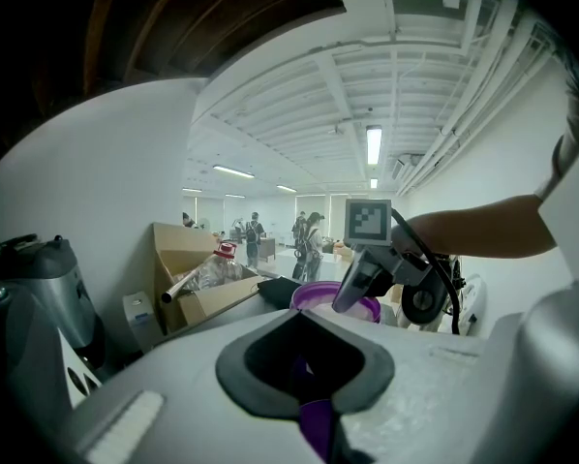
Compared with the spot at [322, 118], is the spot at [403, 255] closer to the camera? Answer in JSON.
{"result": true}

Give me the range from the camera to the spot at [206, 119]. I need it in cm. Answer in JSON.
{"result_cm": 157}

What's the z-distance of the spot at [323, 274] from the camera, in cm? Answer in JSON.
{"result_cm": 288}

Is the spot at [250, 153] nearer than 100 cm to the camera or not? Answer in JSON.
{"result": false}

